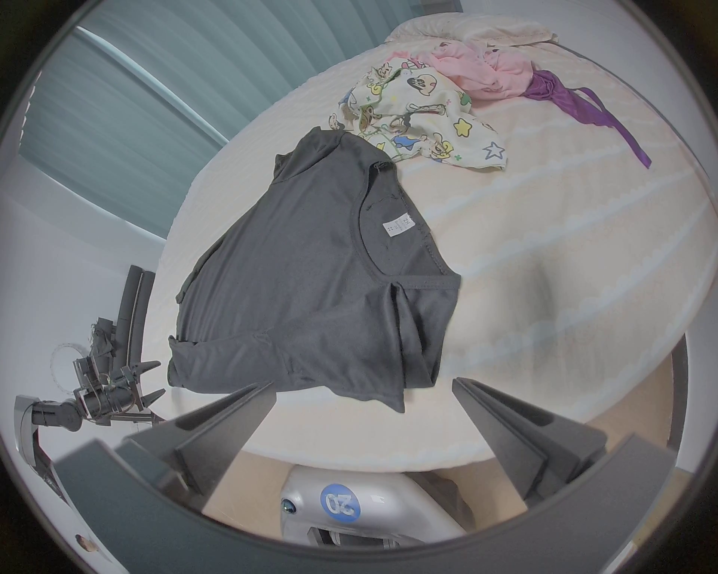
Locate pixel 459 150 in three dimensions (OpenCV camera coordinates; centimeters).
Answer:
(11.7, -15.9, 18.0)

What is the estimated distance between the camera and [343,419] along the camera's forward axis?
0.168 m

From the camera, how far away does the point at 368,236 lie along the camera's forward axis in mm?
217

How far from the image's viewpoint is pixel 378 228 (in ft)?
0.705

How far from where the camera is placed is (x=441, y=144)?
190mm

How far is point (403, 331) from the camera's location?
0.165 metres

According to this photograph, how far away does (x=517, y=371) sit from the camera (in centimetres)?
12.2

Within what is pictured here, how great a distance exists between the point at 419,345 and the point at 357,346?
0.057 metres

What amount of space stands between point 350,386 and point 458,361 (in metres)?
0.097

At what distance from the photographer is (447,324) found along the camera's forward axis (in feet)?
0.516

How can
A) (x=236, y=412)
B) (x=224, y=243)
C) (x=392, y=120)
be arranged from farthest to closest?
(x=224, y=243) > (x=392, y=120) > (x=236, y=412)

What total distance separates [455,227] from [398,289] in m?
0.087

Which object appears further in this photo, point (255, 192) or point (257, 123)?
point (257, 123)

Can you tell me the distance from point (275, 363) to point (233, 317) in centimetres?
12.6

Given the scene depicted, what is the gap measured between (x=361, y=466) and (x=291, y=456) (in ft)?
0.305

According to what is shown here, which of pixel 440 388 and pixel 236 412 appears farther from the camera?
pixel 440 388

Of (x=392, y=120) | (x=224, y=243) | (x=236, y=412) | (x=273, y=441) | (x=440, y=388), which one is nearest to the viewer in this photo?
(x=236, y=412)

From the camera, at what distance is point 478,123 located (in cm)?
15.9

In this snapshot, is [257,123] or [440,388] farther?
[257,123]

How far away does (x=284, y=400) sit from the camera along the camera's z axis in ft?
0.656

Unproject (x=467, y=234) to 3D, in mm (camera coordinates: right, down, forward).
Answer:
(107, -52, 173)

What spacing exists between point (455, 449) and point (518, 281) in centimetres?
15.6

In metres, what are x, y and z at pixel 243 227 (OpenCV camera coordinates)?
(-0.231, -0.119, 0.344)
